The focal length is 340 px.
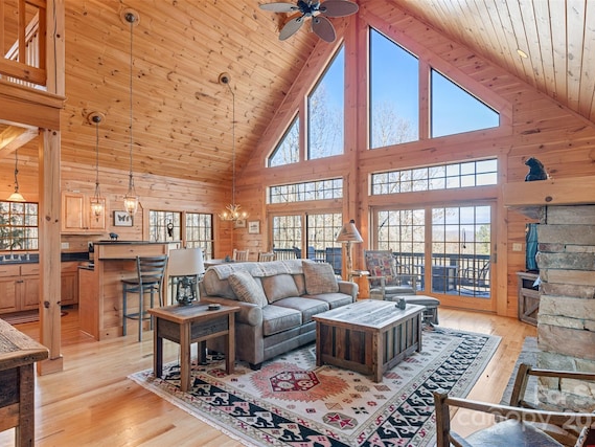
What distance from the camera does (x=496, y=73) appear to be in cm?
535

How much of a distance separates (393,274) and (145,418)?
4070 mm

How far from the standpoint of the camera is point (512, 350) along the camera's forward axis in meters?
3.73

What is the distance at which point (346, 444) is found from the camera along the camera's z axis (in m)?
2.10

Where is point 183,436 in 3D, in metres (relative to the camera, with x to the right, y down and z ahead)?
(-0.73, 1.37, 2.23)

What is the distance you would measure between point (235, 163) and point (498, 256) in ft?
20.8

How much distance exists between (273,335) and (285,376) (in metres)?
0.44

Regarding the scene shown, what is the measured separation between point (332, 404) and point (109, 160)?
6672 millimetres

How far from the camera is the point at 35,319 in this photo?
5405 millimetres

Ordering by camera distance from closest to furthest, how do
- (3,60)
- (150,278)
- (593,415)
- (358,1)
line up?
(593,415) → (3,60) → (150,278) → (358,1)

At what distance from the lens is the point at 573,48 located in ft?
10.0

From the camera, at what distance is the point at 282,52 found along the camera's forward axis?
283 inches

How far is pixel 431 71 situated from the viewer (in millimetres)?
6110

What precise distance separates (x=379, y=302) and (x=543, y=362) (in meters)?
2.28

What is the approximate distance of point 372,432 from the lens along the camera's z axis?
7.29 feet

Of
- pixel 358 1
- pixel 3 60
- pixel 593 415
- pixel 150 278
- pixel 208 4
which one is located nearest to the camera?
pixel 593 415

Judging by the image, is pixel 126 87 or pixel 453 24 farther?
pixel 126 87

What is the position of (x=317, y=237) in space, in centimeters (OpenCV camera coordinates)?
(46, 31, 780)

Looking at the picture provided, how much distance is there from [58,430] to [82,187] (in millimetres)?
5618

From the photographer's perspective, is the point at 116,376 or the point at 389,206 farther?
the point at 389,206

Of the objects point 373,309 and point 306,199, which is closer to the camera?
point 373,309

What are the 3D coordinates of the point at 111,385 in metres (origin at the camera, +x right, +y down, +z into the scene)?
(-1.60, 1.40, 2.98)

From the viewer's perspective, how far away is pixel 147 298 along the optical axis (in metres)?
4.89
